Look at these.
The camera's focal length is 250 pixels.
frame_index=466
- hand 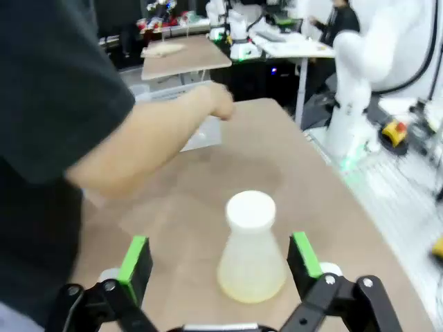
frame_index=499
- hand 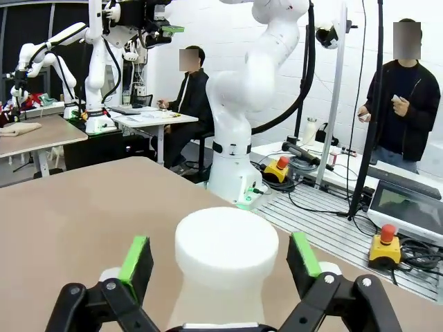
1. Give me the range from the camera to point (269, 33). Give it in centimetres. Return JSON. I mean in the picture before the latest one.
{"result_cm": 217.3}
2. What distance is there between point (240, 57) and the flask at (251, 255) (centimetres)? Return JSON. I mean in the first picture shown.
{"result_cm": 165.5}
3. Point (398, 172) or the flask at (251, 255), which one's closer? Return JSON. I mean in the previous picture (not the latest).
{"result": "flask at (251, 255)"}
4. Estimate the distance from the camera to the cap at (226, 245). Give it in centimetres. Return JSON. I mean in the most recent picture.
{"result_cm": 11.3}
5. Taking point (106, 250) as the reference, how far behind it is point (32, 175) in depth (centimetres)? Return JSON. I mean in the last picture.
{"result_cm": 207.4}
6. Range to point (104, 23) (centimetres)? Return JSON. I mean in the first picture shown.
{"result_cm": 374.0}
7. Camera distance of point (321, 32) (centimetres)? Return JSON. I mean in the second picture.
{"result_cm": 110.5}
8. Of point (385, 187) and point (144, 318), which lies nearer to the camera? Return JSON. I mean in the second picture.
{"result": "point (144, 318)"}
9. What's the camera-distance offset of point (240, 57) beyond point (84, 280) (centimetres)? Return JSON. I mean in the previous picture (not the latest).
{"result_cm": 128.3}
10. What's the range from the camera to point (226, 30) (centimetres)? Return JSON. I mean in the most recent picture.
{"result_cm": 293.2}
